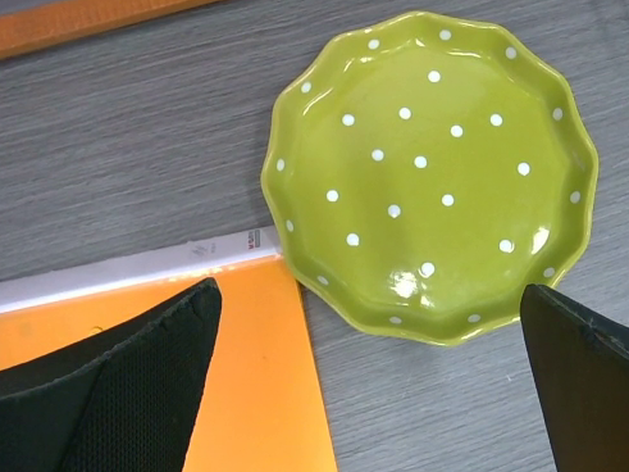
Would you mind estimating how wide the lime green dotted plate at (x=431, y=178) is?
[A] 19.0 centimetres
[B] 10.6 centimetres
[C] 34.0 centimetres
A
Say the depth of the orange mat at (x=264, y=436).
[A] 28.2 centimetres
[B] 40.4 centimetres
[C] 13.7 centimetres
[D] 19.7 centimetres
A
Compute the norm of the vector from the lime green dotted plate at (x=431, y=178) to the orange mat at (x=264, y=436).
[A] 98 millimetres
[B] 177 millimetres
B
